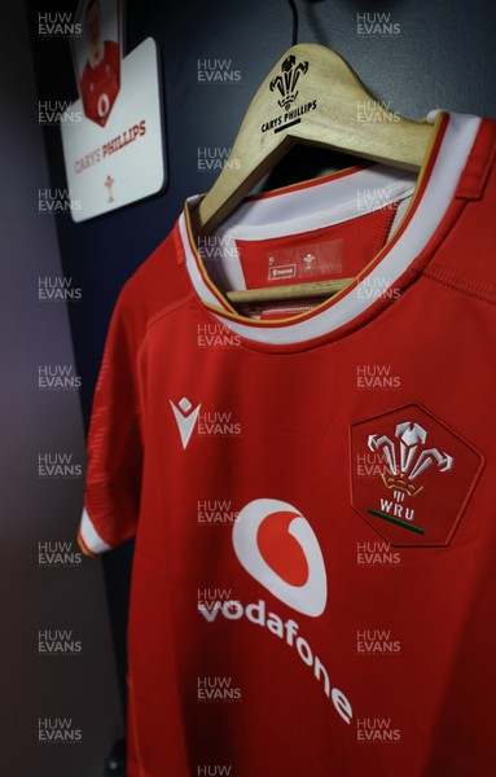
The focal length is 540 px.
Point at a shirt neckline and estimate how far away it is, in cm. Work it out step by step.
Position in the image: (374, 272)
Edges: (211, 314), (478, 127)
Apparent size = √((478 - 211)² + (314 - 127)²) = 326 px
True size ≈ 18.8 cm
Distance = focal length · true size / apparent size = 540 · 18.8 / 326 = 31.1 cm
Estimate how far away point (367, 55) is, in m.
0.407
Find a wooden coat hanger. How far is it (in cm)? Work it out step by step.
Position in the image: (316, 121)
Edges: (225, 294), (358, 77)
Apparent size = √((358 - 225)² + (294 - 77)²) = 255 px
True size ≈ 16.3 cm
Distance = focal length · true size / apparent size = 540 · 16.3 / 255 = 34.5 cm
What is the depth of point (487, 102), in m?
0.364
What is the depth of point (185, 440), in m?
0.420
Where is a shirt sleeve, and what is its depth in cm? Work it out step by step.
Position in the image: (114, 440)
Edges: (101, 552), (127, 285)
Apparent size = √((127 - 101)² + (552 - 285)²) = 268 px
True size ≈ 24.9 cm
Distance = focal length · true size / apparent size = 540 · 24.9 / 268 = 50.2 cm
